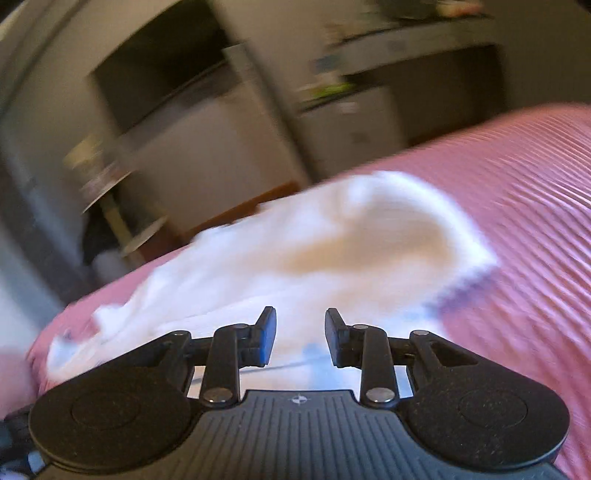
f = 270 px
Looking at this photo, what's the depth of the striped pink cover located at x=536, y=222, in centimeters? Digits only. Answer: 18
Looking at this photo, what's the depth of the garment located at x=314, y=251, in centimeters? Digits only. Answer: 30
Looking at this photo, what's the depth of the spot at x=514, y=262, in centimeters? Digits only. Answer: 17
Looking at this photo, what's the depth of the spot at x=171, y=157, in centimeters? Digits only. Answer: 159
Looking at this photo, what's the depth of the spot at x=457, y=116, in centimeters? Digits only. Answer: 141
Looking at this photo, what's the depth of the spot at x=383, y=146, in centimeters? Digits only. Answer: 117
